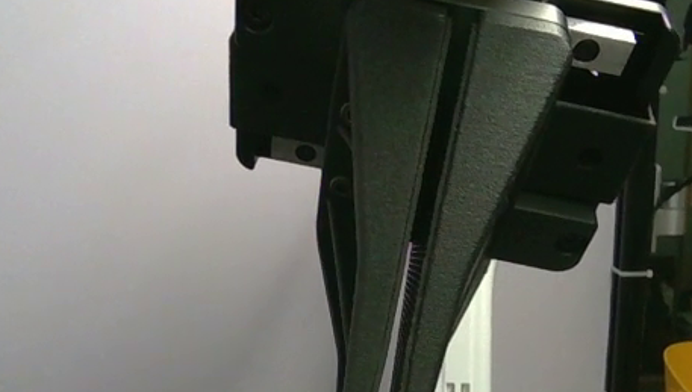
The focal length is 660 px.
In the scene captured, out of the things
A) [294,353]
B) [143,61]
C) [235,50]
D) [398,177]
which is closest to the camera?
[398,177]

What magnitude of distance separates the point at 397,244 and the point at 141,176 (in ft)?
2.173

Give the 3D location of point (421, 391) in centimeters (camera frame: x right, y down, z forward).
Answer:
(1.4, 3.6, 11.9)

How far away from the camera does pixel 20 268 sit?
75.4cm

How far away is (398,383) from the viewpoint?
120 millimetres

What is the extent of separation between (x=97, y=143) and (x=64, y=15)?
0.443ft

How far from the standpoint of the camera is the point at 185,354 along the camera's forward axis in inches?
30.41

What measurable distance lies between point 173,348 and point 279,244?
0.179 metres

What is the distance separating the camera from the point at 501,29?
12.9 cm

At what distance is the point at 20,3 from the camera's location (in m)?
0.712

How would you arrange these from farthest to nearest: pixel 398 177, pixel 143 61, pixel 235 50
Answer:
pixel 143 61 → pixel 235 50 → pixel 398 177

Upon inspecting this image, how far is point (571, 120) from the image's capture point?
15.3cm

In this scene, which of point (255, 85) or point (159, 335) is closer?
point (255, 85)

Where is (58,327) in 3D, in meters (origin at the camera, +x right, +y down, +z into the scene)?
(-0.336, 0.154, 0.765)

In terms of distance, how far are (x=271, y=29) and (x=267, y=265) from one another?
62.4cm

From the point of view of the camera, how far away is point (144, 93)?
0.728 m

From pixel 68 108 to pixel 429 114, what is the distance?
68.4cm

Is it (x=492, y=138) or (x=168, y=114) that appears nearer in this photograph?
(x=492, y=138)

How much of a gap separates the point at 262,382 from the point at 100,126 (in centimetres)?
34.6

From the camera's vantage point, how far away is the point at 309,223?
752 mm

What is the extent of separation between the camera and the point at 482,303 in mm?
467

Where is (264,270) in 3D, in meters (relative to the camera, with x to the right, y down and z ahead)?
(-0.094, 0.086, 0.759)

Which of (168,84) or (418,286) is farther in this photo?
(168,84)
